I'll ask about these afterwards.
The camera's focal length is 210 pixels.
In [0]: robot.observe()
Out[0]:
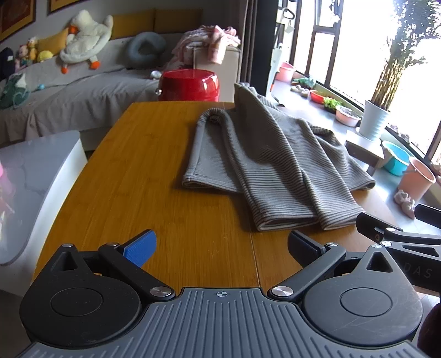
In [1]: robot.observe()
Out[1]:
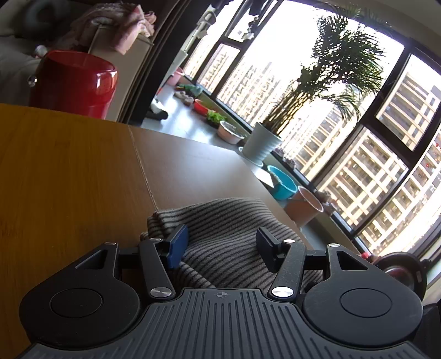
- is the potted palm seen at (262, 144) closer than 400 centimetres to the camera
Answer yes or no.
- yes
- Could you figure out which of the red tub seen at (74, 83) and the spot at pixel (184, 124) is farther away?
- the spot at pixel (184, 124)
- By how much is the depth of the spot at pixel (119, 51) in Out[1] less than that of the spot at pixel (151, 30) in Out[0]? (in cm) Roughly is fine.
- 73 centimetres
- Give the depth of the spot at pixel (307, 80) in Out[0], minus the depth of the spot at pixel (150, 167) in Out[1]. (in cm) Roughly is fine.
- 261 centimetres
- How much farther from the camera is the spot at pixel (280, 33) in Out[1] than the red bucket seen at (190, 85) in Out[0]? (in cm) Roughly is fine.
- 150 centimetres
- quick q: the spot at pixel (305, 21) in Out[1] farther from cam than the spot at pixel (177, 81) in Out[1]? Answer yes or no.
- no
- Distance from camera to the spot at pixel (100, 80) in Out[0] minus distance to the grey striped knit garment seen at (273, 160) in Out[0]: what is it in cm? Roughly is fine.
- 77 centimetres
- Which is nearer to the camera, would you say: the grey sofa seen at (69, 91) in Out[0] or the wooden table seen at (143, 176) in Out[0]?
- the wooden table
